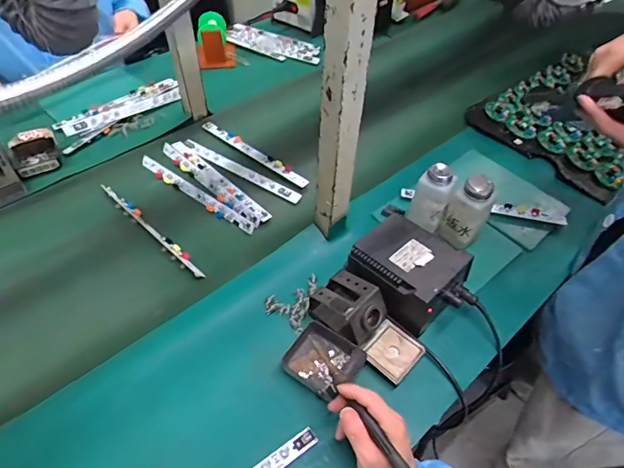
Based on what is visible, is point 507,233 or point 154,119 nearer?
point 507,233

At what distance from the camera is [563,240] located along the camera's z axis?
2.291 feet

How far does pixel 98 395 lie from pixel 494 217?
0.675 meters

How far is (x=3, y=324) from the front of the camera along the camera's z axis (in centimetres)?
62.4

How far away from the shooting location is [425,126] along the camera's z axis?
3.496ft

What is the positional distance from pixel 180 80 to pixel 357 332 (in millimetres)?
639

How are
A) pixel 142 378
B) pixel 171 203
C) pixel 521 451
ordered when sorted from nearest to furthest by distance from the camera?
1. pixel 142 378
2. pixel 171 203
3. pixel 521 451

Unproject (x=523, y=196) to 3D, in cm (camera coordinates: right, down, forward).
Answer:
(42.6, -7.6, 84.7)

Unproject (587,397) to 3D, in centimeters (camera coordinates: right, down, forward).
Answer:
(43.4, 25.8, 66.4)

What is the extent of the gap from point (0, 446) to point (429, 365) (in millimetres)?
539

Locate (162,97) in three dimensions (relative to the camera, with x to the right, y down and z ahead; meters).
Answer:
(-0.342, -0.313, 0.964)

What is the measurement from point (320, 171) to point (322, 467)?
39.1cm

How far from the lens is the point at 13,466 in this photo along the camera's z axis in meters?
0.498

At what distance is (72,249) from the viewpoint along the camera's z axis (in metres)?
0.703

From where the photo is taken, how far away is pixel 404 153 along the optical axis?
3.789ft

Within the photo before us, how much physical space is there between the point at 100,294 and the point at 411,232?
491mm

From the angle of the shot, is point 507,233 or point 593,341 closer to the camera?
point 593,341

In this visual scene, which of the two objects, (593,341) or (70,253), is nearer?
(593,341)

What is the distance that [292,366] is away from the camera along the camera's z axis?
1.875 ft

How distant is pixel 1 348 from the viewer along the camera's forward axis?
1.980ft

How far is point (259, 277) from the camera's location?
69.5cm

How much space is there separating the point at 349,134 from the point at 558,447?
0.720 m

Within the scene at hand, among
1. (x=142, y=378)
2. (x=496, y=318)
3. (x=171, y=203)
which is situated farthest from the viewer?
(x=171, y=203)
